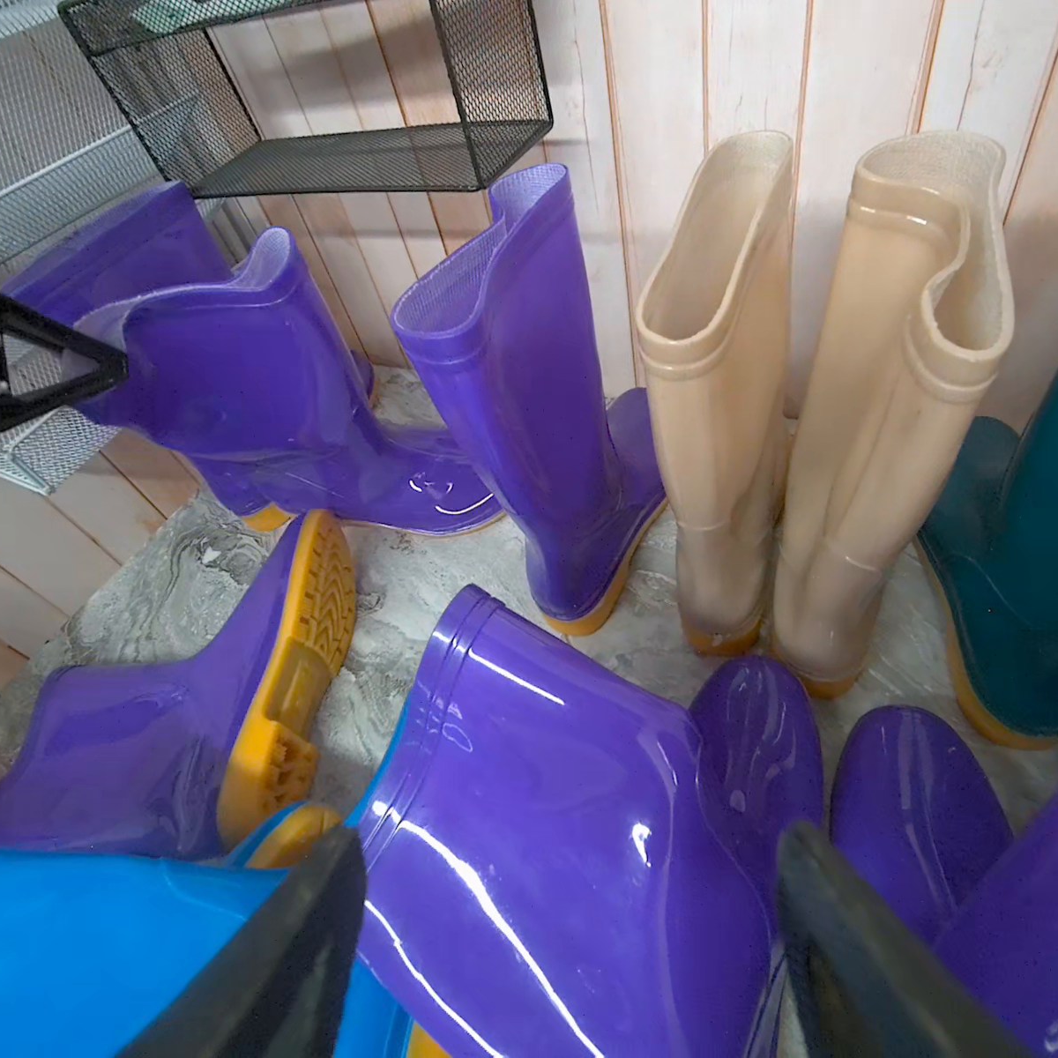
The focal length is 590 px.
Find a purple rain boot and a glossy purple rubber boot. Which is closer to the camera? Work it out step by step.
Purple rain boot: at (494, 317), depth ≈ 28.9 cm
Glossy purple rubber boot: at (569, 821), depth ≈ 23.7 cm
Depths: 23.7 < 28.9
Closer: glossy purple rubber boot
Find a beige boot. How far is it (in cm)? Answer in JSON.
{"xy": [917, 328], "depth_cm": 19.7}
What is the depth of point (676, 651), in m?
0.446
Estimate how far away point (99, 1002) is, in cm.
24.6
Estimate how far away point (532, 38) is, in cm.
45.0
